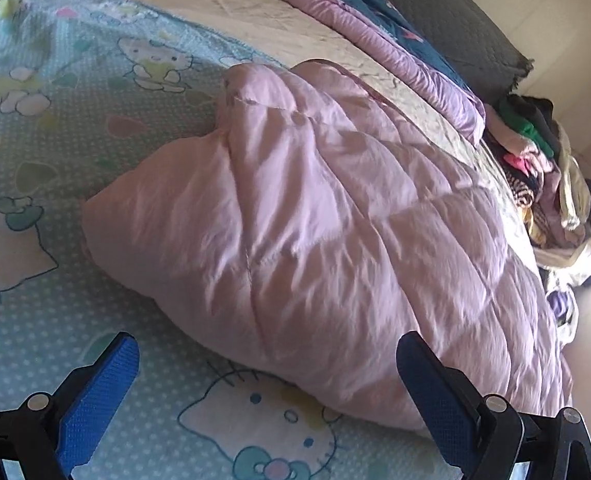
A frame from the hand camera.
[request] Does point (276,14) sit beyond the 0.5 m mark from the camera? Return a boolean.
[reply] True
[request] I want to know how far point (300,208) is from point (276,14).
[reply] About 0.810 m
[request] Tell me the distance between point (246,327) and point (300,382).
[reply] About 0.043 m
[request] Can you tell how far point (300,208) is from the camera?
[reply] About 0.129 m
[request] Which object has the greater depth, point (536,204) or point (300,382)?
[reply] Point (536,204)
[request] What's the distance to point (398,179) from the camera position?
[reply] About 0.189 m
